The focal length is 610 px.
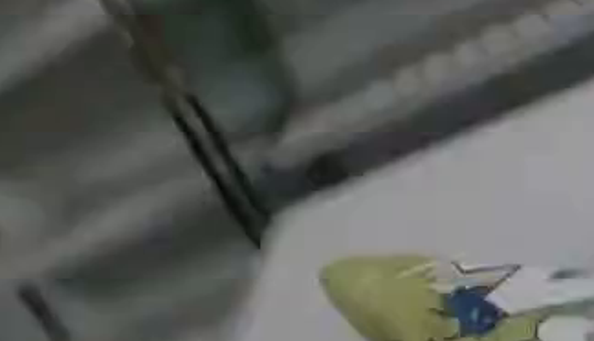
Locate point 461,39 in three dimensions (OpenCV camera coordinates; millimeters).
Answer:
(309, -246, 1124)

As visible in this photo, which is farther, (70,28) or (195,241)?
(195,241)

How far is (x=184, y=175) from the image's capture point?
1260mm

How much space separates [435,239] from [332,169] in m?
0.99

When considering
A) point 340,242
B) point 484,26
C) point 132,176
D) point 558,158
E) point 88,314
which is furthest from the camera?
point 88,314

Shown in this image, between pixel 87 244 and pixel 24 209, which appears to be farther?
pixel 24 209

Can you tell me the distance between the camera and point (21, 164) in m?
1.61

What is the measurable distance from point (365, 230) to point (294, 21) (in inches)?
36.34

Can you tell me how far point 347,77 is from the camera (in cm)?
129.0

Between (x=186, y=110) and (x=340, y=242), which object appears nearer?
(x=340, y=242)

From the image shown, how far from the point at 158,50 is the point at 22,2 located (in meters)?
0.65

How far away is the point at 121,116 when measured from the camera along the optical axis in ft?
4.95

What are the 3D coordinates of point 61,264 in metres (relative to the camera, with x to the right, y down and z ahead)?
(-0.441, 0.181, 1.203)

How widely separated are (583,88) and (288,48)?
0.92 m

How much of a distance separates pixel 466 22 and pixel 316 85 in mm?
360

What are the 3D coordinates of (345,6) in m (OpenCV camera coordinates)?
(0.109, -0.354, 1.334)

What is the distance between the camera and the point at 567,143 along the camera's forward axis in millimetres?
473

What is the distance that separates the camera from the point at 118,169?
155.7 centimetres

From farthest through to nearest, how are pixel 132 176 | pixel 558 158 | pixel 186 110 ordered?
pixel 132 176
pixel 186 110
pixel 558 158

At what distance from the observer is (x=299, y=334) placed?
43.7 cm

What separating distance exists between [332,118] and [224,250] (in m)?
0.60

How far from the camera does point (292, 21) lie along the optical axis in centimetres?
136.5

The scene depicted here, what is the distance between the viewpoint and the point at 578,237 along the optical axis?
1.201 feet
